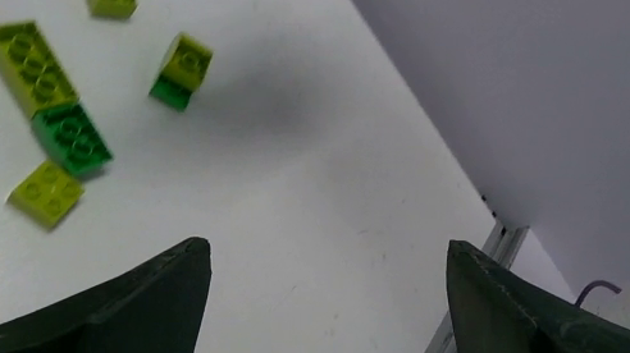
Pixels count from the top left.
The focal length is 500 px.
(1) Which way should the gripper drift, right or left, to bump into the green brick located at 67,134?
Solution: Left
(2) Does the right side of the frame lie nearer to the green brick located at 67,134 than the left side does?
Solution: No
